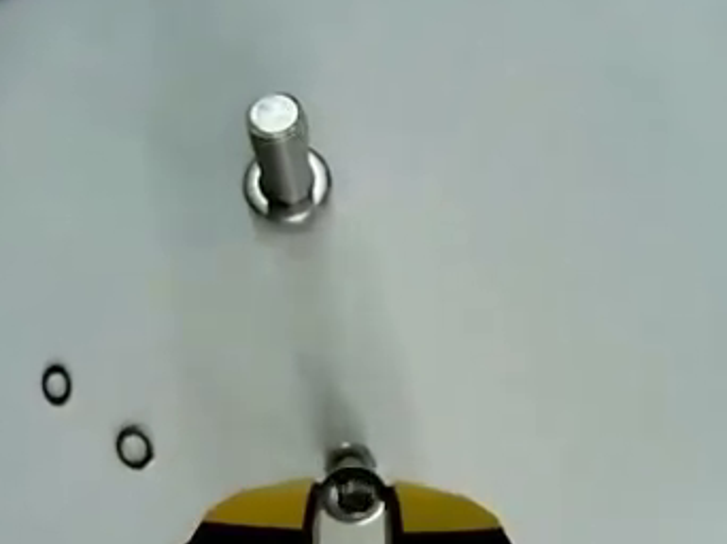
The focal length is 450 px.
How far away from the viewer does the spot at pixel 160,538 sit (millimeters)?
~153 millimeters

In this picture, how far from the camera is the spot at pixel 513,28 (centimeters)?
~23.5 centimeters

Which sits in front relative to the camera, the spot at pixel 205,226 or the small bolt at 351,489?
The small bolt at 351,489

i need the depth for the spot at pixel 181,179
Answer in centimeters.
~19.6 centimeters

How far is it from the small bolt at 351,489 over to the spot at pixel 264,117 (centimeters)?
~11.4 centimeters

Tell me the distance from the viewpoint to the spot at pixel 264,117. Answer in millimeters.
~132 millimeters

